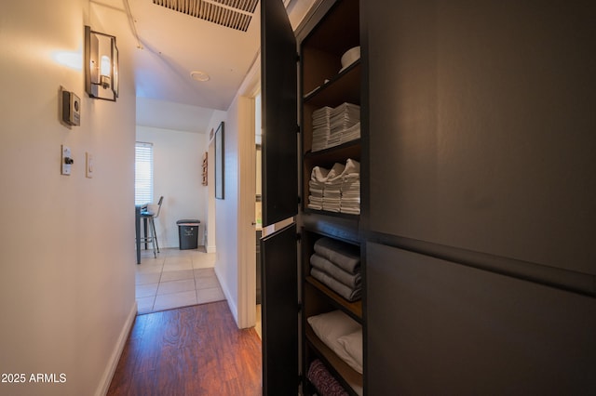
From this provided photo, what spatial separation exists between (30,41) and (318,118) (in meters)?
1.07

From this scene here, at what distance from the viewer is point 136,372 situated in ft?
5.18

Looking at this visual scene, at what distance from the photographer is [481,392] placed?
0.49 meters

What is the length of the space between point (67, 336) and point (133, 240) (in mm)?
1426

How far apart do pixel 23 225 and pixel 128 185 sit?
1485mm

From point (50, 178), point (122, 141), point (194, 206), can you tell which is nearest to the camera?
point (50, 178)

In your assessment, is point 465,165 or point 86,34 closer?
point 465,165

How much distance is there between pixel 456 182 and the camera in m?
0.53

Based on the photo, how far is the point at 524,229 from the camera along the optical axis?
17.0 inches

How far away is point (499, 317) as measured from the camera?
47 cm

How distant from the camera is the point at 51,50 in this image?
87 centimetres

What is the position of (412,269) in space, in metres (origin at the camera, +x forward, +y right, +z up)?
(0.64, 0.32, -0.20)

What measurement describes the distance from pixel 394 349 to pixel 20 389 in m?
1.16

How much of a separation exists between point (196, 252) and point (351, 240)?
4514mm

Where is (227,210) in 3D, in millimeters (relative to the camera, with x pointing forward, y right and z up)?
(2574, -799, -143)

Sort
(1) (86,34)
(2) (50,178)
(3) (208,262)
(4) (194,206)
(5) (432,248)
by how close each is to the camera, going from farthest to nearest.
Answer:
(4) (194,206)
(3) (208,262)
(1) (86,34)
(2) (50,178)
(5) (432,248)

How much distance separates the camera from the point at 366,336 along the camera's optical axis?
0.79 m

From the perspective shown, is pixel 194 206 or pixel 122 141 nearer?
pixel 122 141

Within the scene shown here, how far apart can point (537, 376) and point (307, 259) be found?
0.89m

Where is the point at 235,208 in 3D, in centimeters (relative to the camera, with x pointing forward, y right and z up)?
(222, -62, -11)

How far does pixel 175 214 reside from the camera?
5.00 m

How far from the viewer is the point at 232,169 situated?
2338 mm

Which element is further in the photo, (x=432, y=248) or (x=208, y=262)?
(x=208, y=262)
